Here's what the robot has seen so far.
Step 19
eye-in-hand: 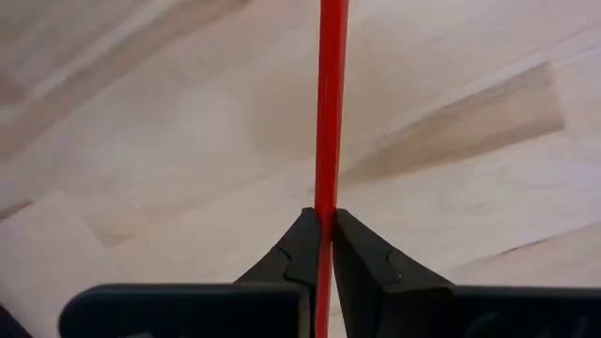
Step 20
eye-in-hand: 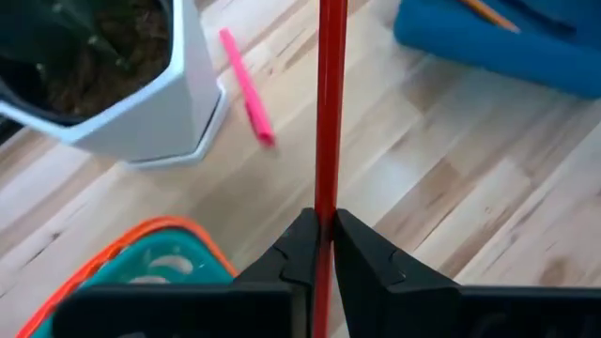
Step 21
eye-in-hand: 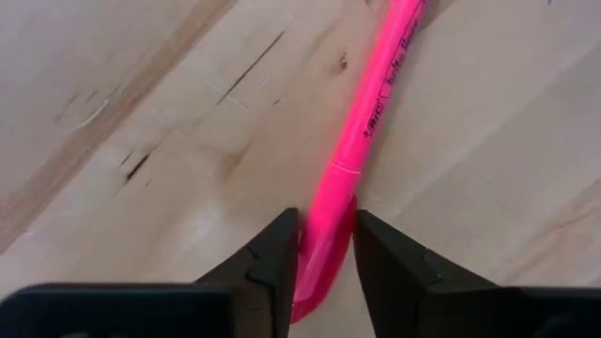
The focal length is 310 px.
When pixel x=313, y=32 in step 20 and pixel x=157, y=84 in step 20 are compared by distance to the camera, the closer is pixel x=157, y=84 in step 20.
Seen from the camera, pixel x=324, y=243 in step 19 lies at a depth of 9 centimetres.
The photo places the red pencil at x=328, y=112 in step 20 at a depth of 9 centimetres.
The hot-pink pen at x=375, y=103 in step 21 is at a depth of 9 centimetres.
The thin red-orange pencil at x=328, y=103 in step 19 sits 9 centimetres from the camera.
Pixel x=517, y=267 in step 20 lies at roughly 29 centimetres from the camera.
